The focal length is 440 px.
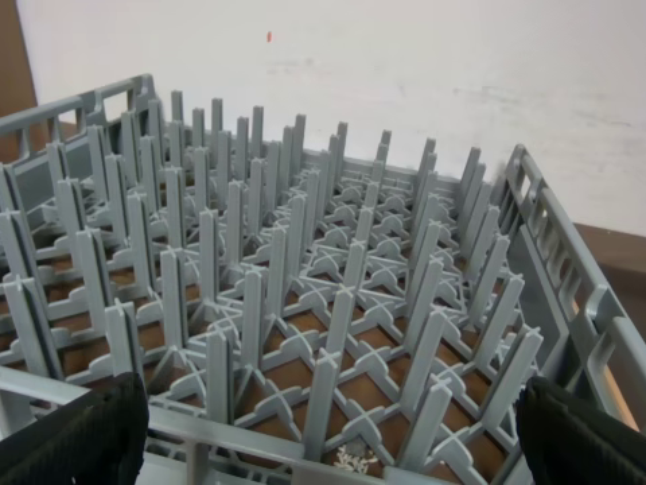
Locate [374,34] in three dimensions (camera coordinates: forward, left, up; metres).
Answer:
(0.525, -0.063, 0.251)

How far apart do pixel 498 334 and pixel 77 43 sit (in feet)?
2.10

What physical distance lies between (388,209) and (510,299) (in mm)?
236

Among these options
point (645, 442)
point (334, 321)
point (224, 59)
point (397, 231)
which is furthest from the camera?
point (224, 59)

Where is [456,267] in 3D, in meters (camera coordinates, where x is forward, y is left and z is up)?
(0.446, -0.138, -0.026)

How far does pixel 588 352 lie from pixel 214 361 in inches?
8.66

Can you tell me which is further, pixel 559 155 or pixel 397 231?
pixel 559 155

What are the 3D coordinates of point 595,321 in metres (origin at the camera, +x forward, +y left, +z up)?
(0.266, -0.170, -0.049)

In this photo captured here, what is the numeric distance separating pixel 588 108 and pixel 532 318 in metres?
0.32

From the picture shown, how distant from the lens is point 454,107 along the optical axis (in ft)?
1.79

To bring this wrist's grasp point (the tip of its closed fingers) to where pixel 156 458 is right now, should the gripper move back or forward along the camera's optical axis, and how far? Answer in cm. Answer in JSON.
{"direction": "forward", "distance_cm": 8.5}

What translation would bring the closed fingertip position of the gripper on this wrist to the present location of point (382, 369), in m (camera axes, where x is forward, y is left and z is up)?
(0.206, -0.040, -0.054)

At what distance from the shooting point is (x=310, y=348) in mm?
312

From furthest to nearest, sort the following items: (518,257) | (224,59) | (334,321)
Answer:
(224,59), (518,257), (334,321)

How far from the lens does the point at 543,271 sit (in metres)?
0.35

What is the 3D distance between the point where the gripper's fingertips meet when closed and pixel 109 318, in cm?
16.4

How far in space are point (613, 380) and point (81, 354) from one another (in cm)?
34.1

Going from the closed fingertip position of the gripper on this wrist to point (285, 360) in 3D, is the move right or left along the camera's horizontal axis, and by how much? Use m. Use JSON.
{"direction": "left", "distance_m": 0.028}

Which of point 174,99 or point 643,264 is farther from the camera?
point 174,99

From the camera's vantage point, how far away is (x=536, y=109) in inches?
20.89

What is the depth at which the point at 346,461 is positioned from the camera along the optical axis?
9.94 inches

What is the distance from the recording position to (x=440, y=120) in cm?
55.8

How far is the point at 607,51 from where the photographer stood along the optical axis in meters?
0.49

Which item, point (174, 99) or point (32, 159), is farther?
point (174, 99)

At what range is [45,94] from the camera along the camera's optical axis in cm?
64.6

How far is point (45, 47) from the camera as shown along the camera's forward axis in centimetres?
61.2

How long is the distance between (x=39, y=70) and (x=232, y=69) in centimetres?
29.1
